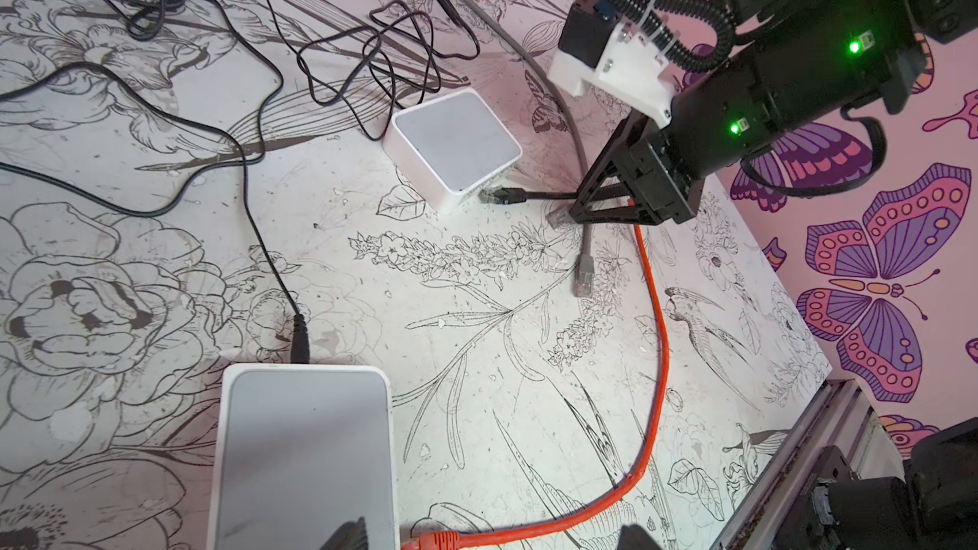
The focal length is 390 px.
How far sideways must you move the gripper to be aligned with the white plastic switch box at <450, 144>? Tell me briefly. Around 2.6 centimeters left.
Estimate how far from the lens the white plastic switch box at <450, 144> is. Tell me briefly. 28.4 centimeters.
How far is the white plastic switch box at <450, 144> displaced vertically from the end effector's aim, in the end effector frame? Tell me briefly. Should be 7.1 centimeters up.
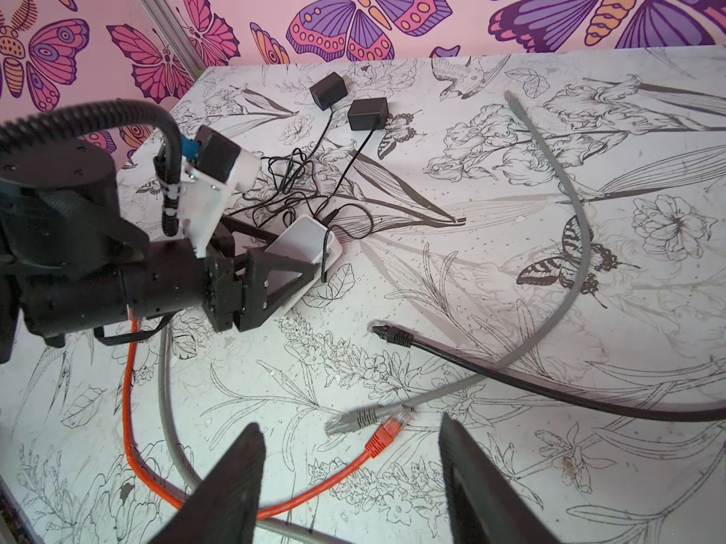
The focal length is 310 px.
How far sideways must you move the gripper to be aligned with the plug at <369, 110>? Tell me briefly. Around 3.1 centimeters right.
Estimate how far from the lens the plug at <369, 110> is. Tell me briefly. 41.7 centimeters.
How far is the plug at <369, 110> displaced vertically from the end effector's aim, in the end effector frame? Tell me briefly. Should be 7.5 centimeters up.
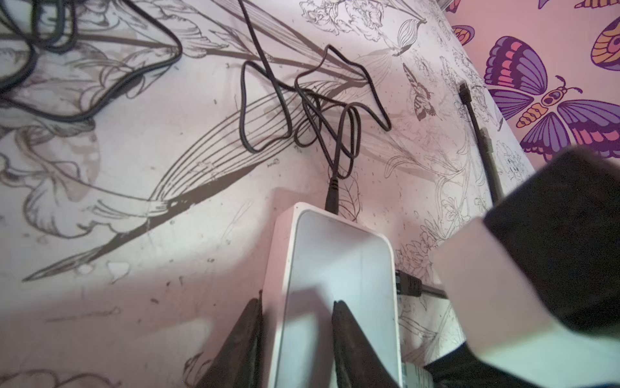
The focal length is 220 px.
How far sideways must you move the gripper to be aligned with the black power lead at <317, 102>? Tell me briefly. Around 1.8 centimeters right.
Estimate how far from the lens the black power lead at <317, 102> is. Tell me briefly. 17.6 centimeters.
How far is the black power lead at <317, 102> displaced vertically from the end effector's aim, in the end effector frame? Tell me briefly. Should be 6.7 centimeters up.
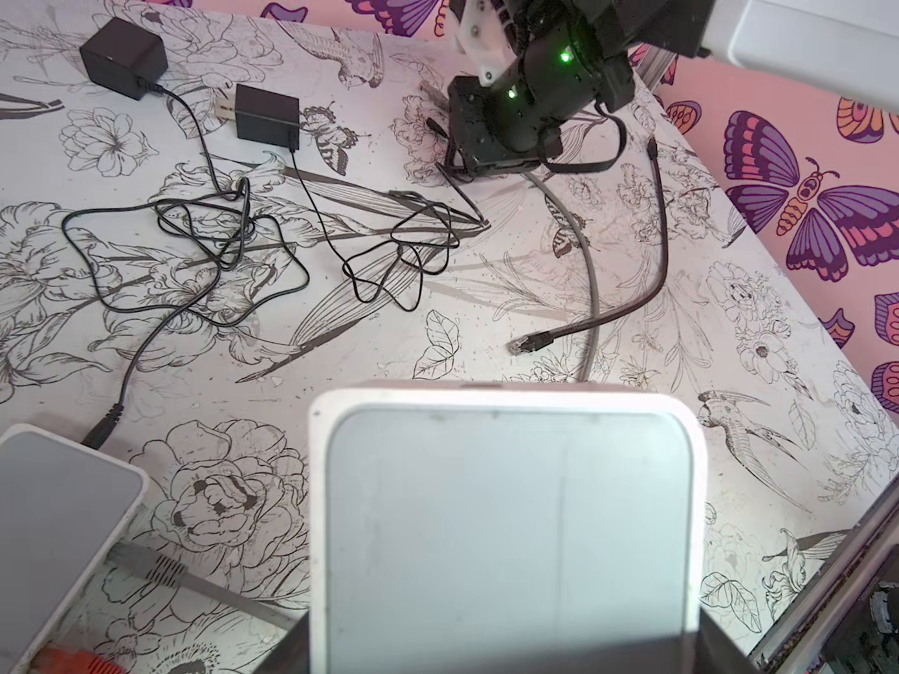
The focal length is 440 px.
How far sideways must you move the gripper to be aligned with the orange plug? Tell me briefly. Around 19.1 centimeters left.
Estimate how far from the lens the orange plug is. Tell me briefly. 20.1 centimeters.
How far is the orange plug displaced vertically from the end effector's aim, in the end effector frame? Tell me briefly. Should be 11.6 centimeters down.
